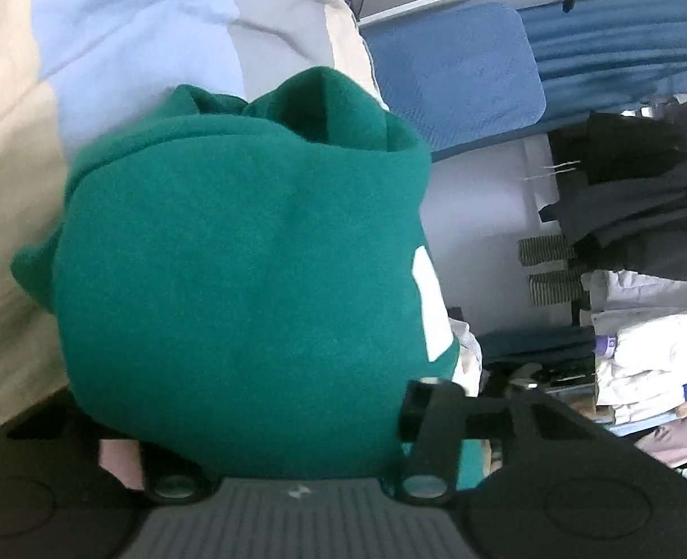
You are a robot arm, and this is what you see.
The distance from the camera to the surface at column 288, row 457 is 7cm.
In camera coordinates, the surface at column 295, row 60 has a depth of 32cm.
Comparing how far the surface at column 199, row 421 and the surface at column 643, row 332 are from the camera, the nearer is the surface at column 199, row 421.
In camera coordinates, the surface at column 503, row 50 has a depth of 98cm.
The z-distance from the camera to the surface at column 464, row 117 is 108cm.
The z-distance from the camera to the surface at column 637, row 389 is 111cm.
